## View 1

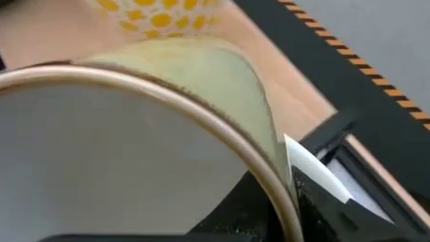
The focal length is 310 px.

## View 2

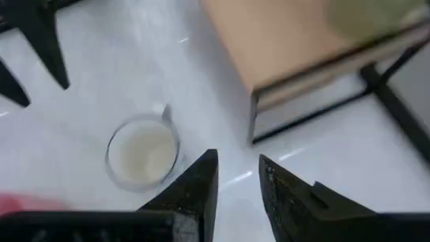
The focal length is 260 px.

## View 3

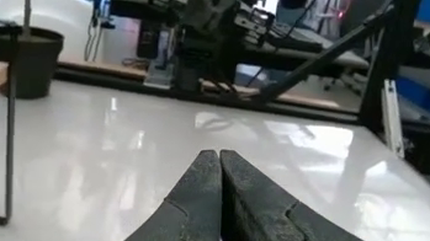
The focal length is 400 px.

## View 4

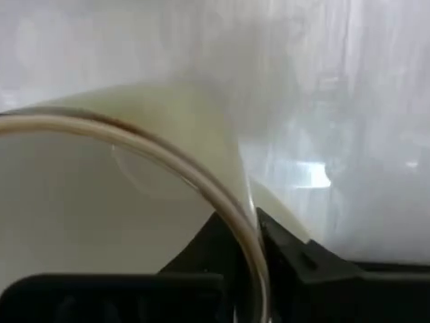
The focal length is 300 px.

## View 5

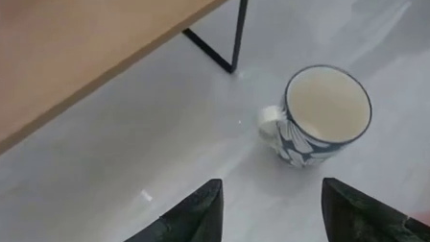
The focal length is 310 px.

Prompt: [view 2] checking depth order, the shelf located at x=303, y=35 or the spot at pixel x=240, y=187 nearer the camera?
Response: The shelf located at x=303, y=35.

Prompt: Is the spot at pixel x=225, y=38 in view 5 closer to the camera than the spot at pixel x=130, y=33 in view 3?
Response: Yes.

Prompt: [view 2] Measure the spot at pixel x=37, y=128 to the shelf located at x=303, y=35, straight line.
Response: 0.438 meters.

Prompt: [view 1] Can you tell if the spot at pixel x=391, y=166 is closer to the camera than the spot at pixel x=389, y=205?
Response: No.

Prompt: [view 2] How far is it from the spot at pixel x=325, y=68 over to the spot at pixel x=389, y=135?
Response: 0.207 meters.

